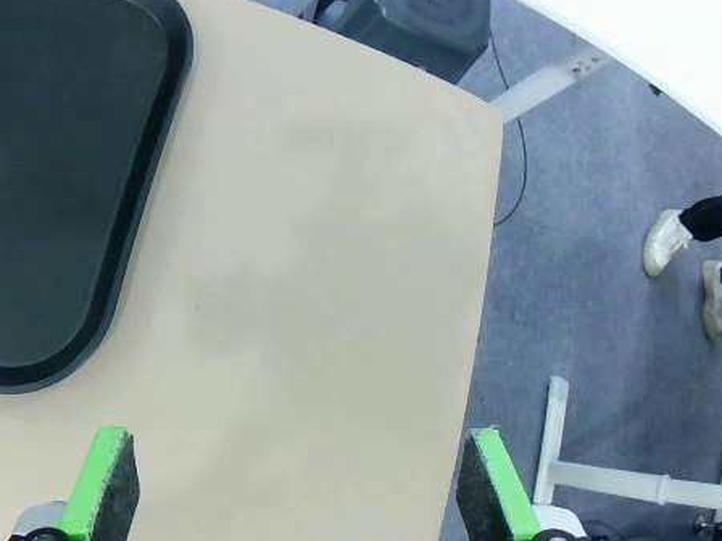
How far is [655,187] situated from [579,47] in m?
1.277

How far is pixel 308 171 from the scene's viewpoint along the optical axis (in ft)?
1.209

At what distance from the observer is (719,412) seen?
1.786 m

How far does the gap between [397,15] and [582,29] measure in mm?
552

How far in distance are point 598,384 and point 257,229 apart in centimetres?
144.2

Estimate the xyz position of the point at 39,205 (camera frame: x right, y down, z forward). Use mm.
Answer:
(-180, -38, 292)

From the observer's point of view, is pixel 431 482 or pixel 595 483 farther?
pixel 595 483

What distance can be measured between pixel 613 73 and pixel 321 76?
1.759 metres

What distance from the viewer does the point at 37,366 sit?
0.909 feet

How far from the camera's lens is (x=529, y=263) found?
148.9 cm

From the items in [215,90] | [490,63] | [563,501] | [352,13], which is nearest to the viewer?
[215,90]

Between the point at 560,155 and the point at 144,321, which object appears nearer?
the point at 144,321

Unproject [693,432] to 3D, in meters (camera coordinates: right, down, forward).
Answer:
(1.142, 0.534, 1.708)

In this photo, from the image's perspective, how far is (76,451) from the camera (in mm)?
283

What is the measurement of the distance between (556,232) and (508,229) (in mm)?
173

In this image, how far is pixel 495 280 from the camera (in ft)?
4.713

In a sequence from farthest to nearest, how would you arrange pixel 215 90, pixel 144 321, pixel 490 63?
1. pixel 490 63
2. pixel 215 90
3. pixel 144 321

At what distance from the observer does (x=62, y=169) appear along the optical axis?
0.301 m

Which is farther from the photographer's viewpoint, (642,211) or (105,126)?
(642,211)

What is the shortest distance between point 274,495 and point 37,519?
0.244 m

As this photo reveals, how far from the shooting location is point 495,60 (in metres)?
1.608

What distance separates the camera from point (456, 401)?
0.386 meters

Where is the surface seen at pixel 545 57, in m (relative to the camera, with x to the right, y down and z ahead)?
(0.592, -0.673, 1.705)
